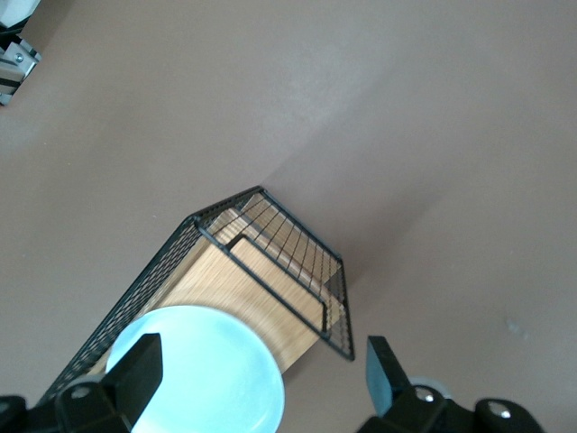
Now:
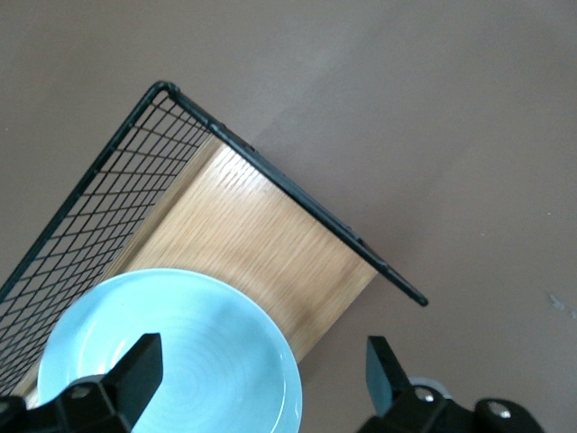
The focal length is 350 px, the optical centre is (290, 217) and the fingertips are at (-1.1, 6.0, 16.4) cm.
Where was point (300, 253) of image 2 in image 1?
[286, 298]
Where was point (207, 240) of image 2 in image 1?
[221, 284]
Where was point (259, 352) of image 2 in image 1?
[255, 363]
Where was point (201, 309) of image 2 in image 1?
[214, 334]
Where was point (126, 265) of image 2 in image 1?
[162, 300]
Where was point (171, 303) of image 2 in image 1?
[193, 329]
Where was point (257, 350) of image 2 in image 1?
[253, 362]
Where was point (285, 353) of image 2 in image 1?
[272, 365]
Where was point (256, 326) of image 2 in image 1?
[253, 346]
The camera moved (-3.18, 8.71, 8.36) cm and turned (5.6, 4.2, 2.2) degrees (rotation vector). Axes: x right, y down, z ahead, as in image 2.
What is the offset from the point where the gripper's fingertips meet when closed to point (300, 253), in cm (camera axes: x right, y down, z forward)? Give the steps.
Same point in image 1: (286, 298)
Lens distortion: small
Corrected for the turn = (286, 298) rotated by (-5.6, -4.2, -2.2) degrees = (264, 336)
Shift in y = 336 - 253 = 83 px
Pixels from centre = 336 - 217 = 119 px
Depth = (focal length * move down - pixels from centre * move ahead) / shift = (350 * 8.71 - 119 * 8.36) / 83 = (3048.5 - 994.84) / 83 = 2053.66 / 83 = 24.7 cm
Right of the camera = (x - centre x) * depth / focal length = (300 - 290) * 24.7 / 350 = 0.7 cm
Down from the camera = (y - centre y) * depth / focal length = (253 - 217) * 24.7 / 350 = 2.5 cm
From the fingertips = (right, down, depth) - fingertips = (0.7, 2.5, 24.7) - (-1.1, 6.0, 16.4) = (1.8, -3.5, 8.3) cm
Would the fingertips close on that exact spot? no
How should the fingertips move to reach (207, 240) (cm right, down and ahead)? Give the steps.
Same point in image 1: (221, 284)
Lens distortion: small
Corrected for the turn = (221, 284) rotated by (-5.6, -4.2, -2.2) degrees = (195, 325)
Shift in y = 325 - 240 = 85 px
Pixels from centre = 325 - 217 = 108 px
Depth = (focal length * move down - pixels from centre * move ahead) / shift = (350 * 8.71 - 108 * 8.36) / 85 = (3048.5 - 902.88) / 85 = 2145.62 / 85 = 25.2 cm
Right of the camera = (x - centre x) * depth / focal length = (207 - 290) * 25.2 / 350 = -6.0 cm
Down from the camera = (y - centre y) * depth / focal length = (240 - 217) * 25.2 / 350 = 1.7 cm
From the fingertips = (right, down, depth) - fingertips = (-6.0, 1.7, 25.2) - (-1.1, 6.0, 16.4) = (-4.9, -4.3, 8.8) cm
Would the fingertips close on that exact spot? no
